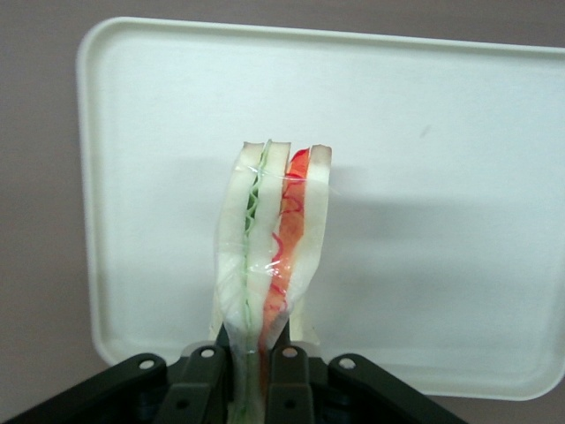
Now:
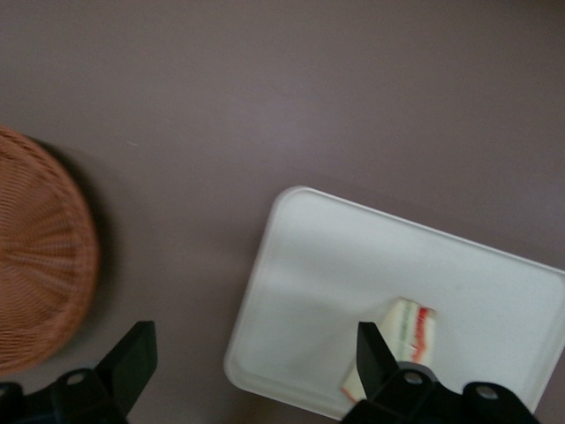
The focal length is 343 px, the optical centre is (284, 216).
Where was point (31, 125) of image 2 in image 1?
out of view
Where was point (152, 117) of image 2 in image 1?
out of view
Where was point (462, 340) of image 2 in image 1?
[445, 219]
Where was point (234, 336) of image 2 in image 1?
[96, 300]
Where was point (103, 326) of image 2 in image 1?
out of view
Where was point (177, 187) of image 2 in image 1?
out of view
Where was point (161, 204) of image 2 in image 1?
out of view
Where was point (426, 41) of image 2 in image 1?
out of view
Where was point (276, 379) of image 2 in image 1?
[179, 348]
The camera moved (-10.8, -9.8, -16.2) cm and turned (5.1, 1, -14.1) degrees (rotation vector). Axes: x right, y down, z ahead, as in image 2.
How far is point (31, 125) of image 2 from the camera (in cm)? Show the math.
In image 1: out of view, so can't triangulate
Depth ≈ 40.8 cm
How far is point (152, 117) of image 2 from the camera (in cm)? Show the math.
In image 1: out of view, so can't triangulate
Depth ≈ 40.2 cm
